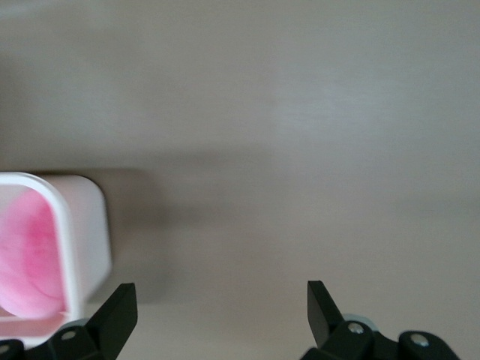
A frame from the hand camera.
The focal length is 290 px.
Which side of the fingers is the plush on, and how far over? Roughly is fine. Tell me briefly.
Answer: Around 0.27 m to the left.
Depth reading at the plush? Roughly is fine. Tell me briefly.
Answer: 0.38 m.
